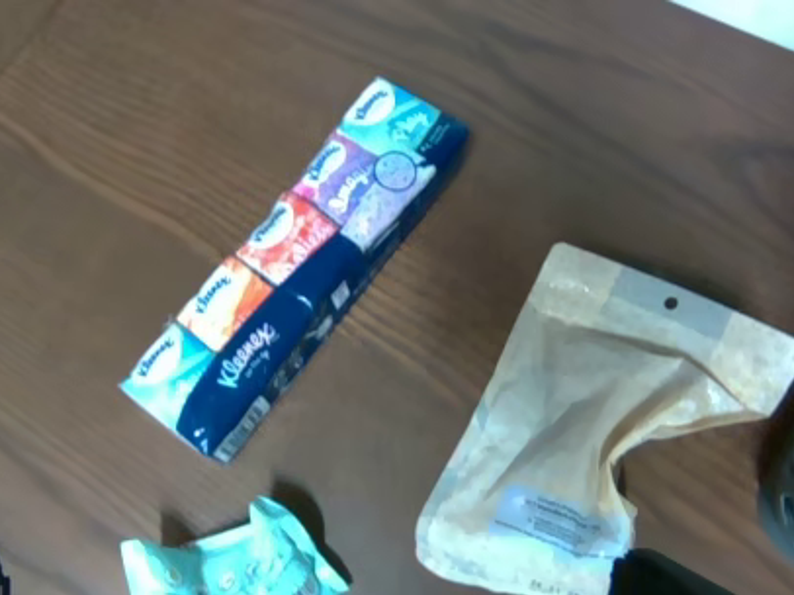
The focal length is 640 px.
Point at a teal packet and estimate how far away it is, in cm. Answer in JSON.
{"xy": [216, 588], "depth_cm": 37.8}
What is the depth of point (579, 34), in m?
0.479
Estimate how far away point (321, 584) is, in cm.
38.6
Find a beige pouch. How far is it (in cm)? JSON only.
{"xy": [634, 365], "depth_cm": 37.5}
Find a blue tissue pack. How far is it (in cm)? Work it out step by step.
Pixel: (204, 388)
Edges: (171, 428), (426, 104)
Size in the image = sqrt((426 - 171)^2 + (428 - 104)^2) = 412 px
Physical size ≈ 26.4 cm
Depth = focal length * physical size / size in the image = 640 * 26.4 / 412 = 41.0 cm
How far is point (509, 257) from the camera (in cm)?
44.0
